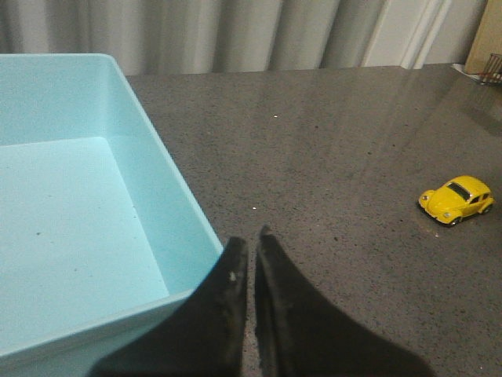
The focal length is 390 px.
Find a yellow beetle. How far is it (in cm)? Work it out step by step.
Position in the image: (464, 196)
Edges: (448, 181), (462, 217)
Size in pixels = sqrt((462 - 448)**2 + (217 - 181)**2) = 39 px
True size ~ 4.7 cm
Distance = focal length * true size / size in pixels = 390 * 4.7 / 39 = 47.0 cm
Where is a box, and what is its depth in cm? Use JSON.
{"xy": [108, 241], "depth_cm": 32.7}
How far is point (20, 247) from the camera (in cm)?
30.7
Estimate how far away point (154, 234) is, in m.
0.315
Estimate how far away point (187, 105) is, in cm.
56.4
